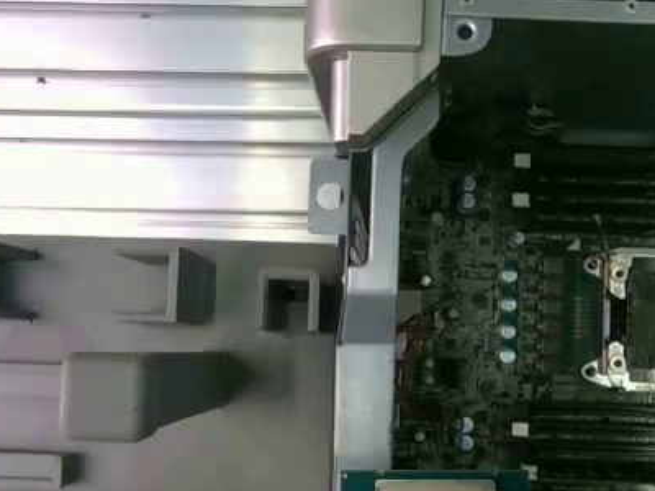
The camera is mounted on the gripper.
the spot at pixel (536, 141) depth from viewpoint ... 33.8 cm.
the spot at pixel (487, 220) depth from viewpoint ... 33.9 cm.
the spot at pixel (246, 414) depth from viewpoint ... 34.9 cm.
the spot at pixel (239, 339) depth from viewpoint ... 35.6 cm.
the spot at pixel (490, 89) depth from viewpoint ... 27.2 cm.
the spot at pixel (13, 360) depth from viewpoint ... 36.7 cm.
